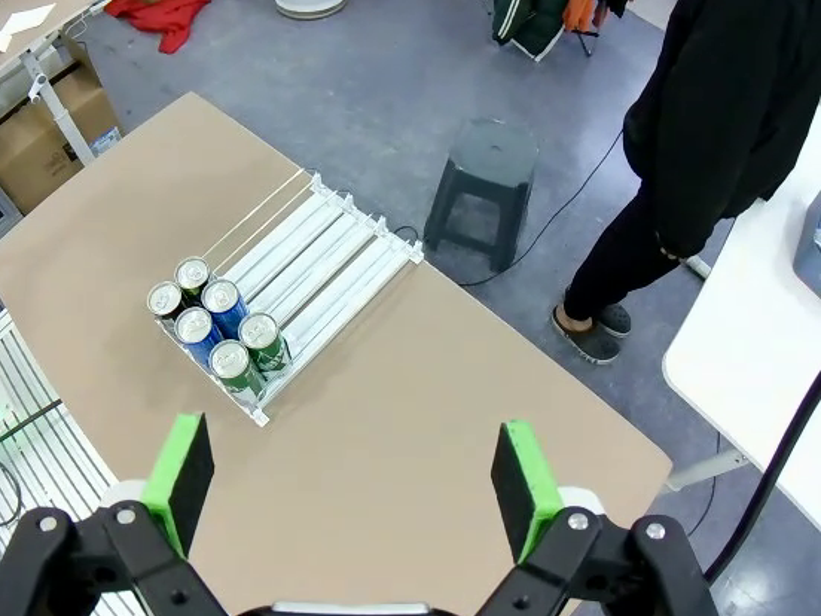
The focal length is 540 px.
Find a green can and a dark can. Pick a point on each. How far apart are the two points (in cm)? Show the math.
Green can: at (261, 335), depth: about 67.5 cm
Dark can: at (194, 328), depth: about 68.4 cm
Difference in the image plane: about 9.1 cm
Depth difference = 68.4 - 67.5 = 0.9 cm
Straight-line distance = sqrt(difference in the image plane^2 + depth difference^2) = sqrt(9.1^2 + 0.9^2) = 9.1 cm
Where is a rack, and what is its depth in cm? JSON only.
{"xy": [320, 267], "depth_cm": 87.6}
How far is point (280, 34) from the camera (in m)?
2.56
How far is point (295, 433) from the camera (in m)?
0.75
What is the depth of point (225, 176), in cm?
98.8
